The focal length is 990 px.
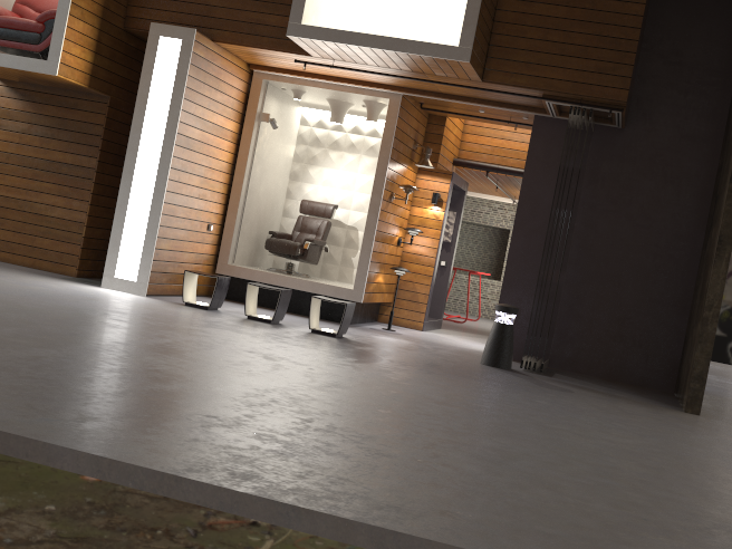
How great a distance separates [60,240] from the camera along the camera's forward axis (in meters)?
12.2

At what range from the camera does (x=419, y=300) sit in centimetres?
1406

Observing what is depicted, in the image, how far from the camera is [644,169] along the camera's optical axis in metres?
11.8

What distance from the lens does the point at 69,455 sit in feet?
13.1

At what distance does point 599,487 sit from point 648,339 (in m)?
6.92

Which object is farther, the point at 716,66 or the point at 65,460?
the point at 716,66

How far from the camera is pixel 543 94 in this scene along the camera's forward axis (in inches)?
429

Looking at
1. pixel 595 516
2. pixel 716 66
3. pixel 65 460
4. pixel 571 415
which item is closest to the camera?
pixel 65 460

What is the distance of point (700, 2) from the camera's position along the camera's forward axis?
11.7 meters

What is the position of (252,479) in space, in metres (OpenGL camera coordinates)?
(-0.46, -0.83, -4.02)

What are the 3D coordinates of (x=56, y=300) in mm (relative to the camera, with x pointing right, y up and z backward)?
(-2832, -240, -9187)

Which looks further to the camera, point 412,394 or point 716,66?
point 716,66

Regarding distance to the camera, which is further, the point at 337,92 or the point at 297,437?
the point at 337,92

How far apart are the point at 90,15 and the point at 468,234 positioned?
12820 millimetres

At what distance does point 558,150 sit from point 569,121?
45.6 inches

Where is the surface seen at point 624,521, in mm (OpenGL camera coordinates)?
(1176, -1125, -4462)

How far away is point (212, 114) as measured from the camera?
12.1m

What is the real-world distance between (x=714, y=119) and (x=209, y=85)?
6041 millimetres

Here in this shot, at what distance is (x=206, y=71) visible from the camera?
1174 centimetres

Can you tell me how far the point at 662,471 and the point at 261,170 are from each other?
8534 mm

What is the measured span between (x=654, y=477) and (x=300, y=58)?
7.43m

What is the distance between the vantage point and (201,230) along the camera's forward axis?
12.4 metres

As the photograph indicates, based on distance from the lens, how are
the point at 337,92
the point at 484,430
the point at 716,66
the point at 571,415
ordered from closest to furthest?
the point at 484,430
the point at 571,415
the point at 716,66
the point at 337,92
